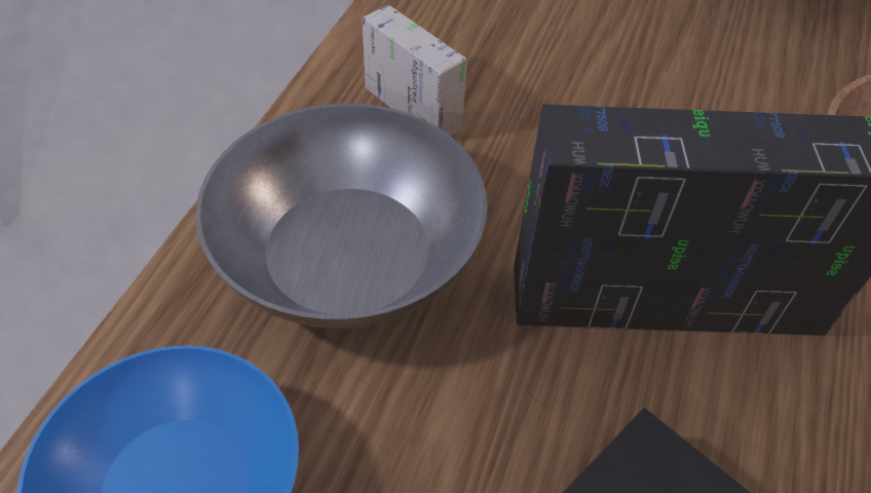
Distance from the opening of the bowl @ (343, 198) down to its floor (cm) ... 4 cm
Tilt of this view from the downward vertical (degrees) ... 39°
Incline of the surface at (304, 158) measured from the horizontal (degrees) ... 50°
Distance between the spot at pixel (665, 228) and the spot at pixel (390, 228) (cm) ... 16 cm
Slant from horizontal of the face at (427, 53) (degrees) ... 0°
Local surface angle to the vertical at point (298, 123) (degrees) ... 17°
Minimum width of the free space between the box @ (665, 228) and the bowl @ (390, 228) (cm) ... 2 cm
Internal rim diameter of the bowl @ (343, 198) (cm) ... 14 cm
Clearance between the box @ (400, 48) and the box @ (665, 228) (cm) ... 10 cm
